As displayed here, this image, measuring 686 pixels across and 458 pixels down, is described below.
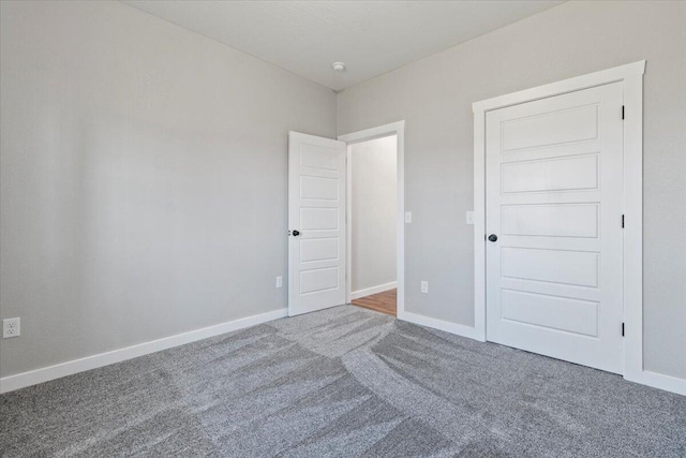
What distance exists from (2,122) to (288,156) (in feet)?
7.31

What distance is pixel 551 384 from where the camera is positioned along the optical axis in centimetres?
218

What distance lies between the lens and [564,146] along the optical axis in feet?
8.30

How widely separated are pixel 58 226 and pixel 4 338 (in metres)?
0.77

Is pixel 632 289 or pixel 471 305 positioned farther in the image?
pixel 471 305

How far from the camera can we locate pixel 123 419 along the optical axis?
1804 millimetres

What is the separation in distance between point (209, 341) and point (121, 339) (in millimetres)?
672

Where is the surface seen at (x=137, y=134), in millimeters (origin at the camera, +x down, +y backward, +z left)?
(-763, -2637, 1660)

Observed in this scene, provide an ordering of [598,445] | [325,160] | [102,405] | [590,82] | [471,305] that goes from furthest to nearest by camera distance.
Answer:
[325,160] > [471,305] > [590,82] > [102,405] > [598,445]

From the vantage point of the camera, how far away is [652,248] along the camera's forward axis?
2180 mm

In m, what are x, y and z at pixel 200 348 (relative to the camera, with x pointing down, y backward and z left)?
(1.02, -2.80, 1.22)

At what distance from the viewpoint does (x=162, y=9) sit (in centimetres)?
262

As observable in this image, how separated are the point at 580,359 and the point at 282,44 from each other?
3.72 m

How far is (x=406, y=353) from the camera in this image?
269cm

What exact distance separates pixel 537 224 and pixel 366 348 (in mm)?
1755

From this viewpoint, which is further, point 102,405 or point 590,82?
point 590,82

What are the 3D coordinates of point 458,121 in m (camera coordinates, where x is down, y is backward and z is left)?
(-1.03, -3.14, -1.11)

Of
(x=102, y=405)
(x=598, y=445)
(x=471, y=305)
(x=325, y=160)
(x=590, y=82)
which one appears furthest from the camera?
(x=325, y=160)

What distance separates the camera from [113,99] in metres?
2.51

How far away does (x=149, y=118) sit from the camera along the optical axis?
8.86 ft

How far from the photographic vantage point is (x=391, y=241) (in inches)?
203

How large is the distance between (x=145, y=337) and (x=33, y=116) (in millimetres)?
1779

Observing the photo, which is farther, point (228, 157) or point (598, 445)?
point (228, 157)
